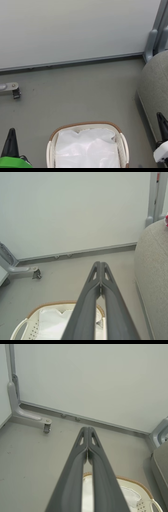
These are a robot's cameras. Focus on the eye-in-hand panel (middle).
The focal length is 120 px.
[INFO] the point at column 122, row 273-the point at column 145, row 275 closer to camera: the point at column 145, row 275
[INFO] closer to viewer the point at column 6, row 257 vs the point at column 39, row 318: the point at column 39, row 318
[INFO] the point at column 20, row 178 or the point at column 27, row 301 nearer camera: the point at column 20, row 178
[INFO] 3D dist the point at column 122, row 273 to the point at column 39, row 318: 490 millimetres
